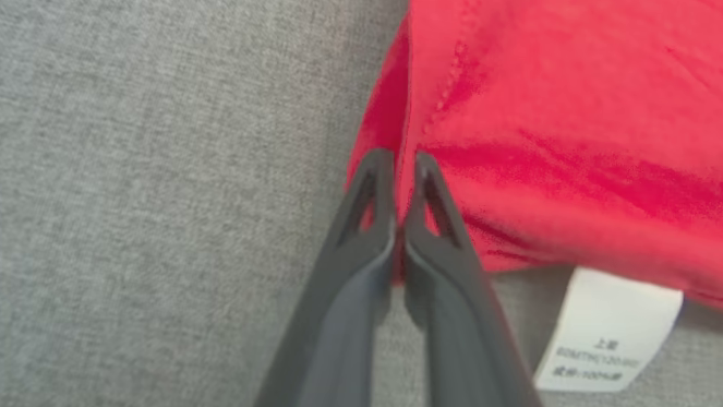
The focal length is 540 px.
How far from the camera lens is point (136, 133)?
115 mm

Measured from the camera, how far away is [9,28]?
11.3cm

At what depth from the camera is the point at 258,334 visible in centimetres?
11.3

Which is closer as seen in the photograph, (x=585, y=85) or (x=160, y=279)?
(x=160, y=279)

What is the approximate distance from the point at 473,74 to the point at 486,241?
0.141 ft

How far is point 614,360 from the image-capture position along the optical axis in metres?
0.129

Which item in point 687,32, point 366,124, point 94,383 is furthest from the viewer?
point 687,32

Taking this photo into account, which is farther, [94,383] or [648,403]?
[648,403]

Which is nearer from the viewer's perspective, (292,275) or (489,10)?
(292,275)

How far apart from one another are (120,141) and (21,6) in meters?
0.039

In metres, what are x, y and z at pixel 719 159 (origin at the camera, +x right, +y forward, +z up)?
(0.102, 0.147, 0.012)

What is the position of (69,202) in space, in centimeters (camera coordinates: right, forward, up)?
(-5.8, 10.8, 0.0)

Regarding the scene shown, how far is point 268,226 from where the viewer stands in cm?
11.9

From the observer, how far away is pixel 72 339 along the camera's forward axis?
0.103m

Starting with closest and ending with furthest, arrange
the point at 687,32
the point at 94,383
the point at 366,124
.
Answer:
the point at 94,383
the point at 366,124
the point at 687,32

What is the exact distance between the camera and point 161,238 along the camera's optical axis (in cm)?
11.2

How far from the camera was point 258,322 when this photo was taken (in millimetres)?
114

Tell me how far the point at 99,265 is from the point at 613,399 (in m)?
0.121

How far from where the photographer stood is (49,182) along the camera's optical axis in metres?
0.108

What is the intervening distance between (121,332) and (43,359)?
0.014 m

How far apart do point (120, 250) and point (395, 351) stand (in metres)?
0.061

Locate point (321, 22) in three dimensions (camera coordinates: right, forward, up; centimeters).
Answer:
(-1.1, 13.6, 4.8)
